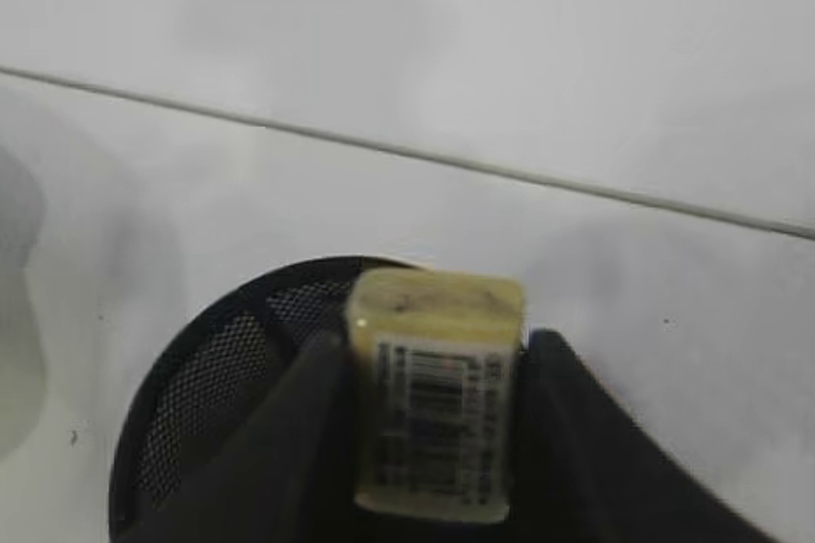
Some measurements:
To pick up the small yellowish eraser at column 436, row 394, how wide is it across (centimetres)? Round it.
Around 2 cm.

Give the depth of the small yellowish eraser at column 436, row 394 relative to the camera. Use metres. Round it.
Around 0.11 m.

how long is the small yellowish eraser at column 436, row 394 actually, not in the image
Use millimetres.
Around 32 mm.

